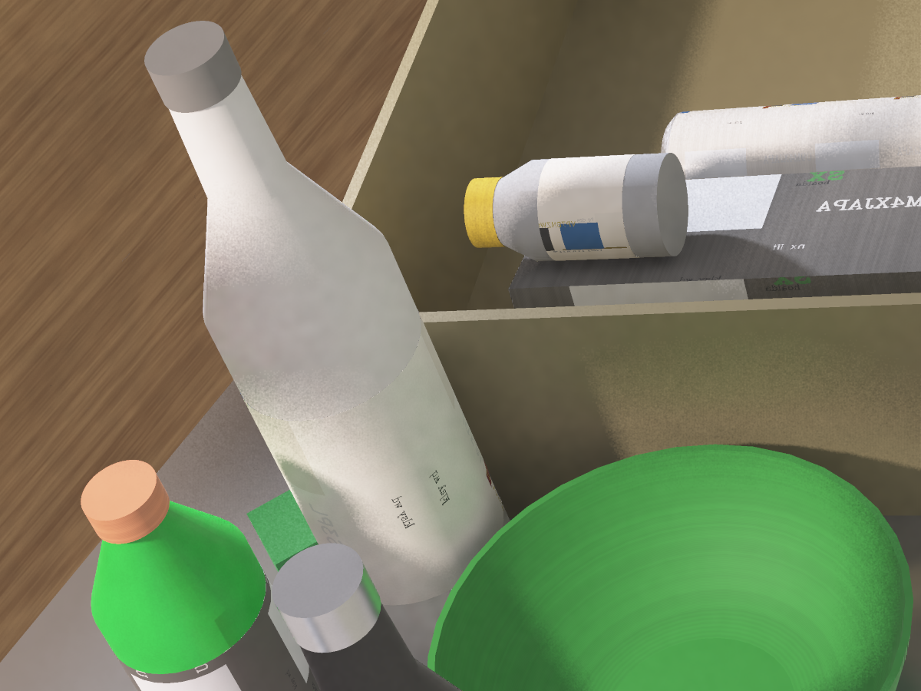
distance camera the bottle at (582, 208)
A rough figure will do. -> Approximately 107 centimetres.
Is the surface at (470, 246) nearer to the camera than the surface at (361, 134), or the other way round? -> The surface at (470, 246).
Between the surface at (762, 431) and the surface at (731, 24), which is nearer the lens? -> The surface at (762, 431).
Range to the surface at (470, 380)? A rough figure will do. -> Approximately 106 centimetres.
Depth comparison between the surface at (423, 110) and the surface at (523, 676): which is farther? -> The surface at (423, 110).
